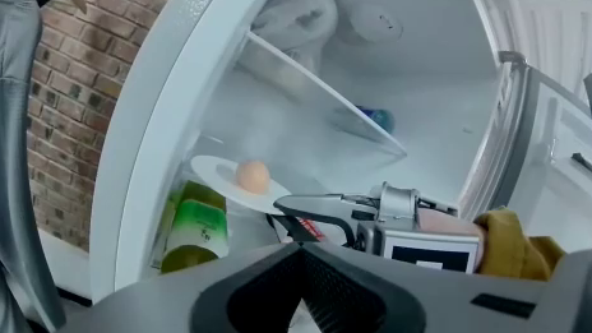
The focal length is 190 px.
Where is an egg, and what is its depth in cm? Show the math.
Location: (251, 172)
Edge pixels: (236, 177), (269, 177)
Size in pixels = 269 - 236 = 33 px
Physical size: about 4.2 cm
Depth = focal length * physical size / size in pixels = 190 * 4.2 / 33 = 24.2 cm
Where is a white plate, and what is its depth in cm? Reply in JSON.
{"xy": [218, 172], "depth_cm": 23.1}
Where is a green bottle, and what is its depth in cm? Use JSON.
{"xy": [198, 236], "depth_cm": 22.1}
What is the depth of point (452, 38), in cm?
28.0
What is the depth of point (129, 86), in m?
0.075
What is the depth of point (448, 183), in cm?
32.3
